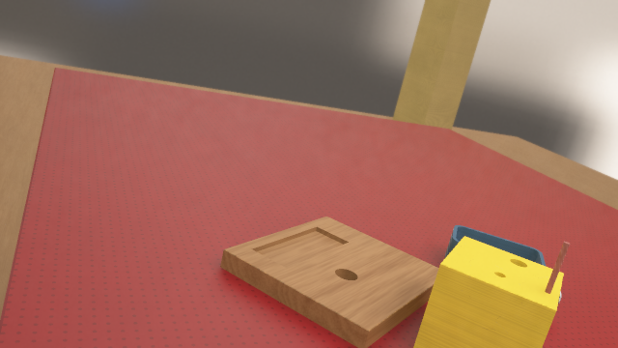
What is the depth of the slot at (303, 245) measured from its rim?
0.5 centimetres.

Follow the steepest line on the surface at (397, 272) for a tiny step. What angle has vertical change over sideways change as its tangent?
0 deg.

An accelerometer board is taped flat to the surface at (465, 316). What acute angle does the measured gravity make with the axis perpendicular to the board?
90 deg.

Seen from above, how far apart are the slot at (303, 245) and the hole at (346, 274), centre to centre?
5.8 centimetres.

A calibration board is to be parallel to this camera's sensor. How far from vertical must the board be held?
16 deg.

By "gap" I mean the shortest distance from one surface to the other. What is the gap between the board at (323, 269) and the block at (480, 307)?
1.4 centimetres.

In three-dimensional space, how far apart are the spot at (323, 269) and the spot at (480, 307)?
14.2 centimetres.

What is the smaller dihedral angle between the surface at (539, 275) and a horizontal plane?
0 deg.

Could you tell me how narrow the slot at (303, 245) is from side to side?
4.0 centimetres.

